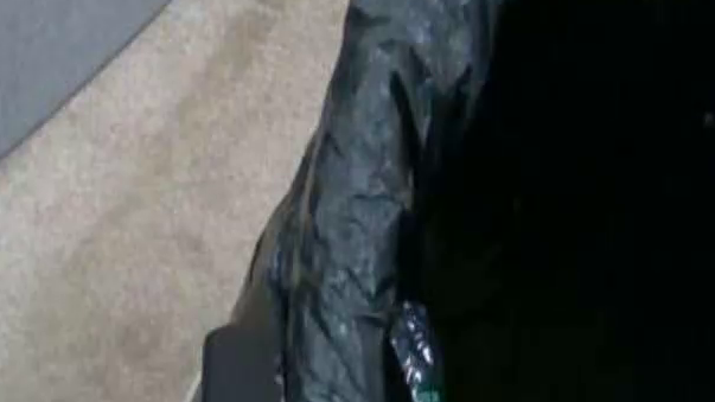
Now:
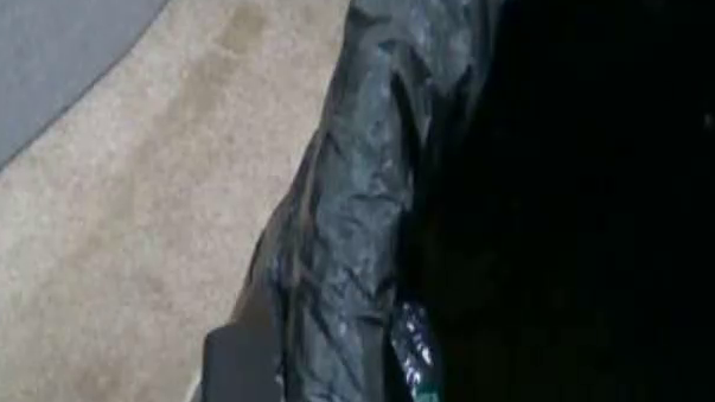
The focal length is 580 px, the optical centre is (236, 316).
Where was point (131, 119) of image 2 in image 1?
[169, 76]
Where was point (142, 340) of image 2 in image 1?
[183, 299]
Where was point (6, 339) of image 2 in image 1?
[50, 294]
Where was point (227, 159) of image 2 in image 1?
[265, 118]
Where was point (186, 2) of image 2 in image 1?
out of view
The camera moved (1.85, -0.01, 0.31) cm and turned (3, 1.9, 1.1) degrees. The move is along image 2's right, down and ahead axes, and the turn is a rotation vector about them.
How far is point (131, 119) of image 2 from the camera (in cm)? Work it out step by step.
Same point in image 1: (169, 76)
Lens distortion: small, but non-square pixels can throw off triangulation
Depth ≈ 64.6 cm
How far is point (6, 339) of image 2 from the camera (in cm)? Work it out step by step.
Same point in image 1: (50, 294)
Lens distortion: small
Without the rotation = (50, 294) rotated by (-3, -1.9, -1.1) degrees = (29, 328)
Shift in x = 29 − 6 = 23 px
Pixels from centre = 29 − 236 = -207 px
Depth = (focal length × move right − pixels from centre × move ahead) ÷ shift = (580 × 1.85 − (-207) × 0.31) ÷ 23 = (1073 − (-64.17)) ÷ 23 = 1137.17 ÷ 23 = 49.4 cm
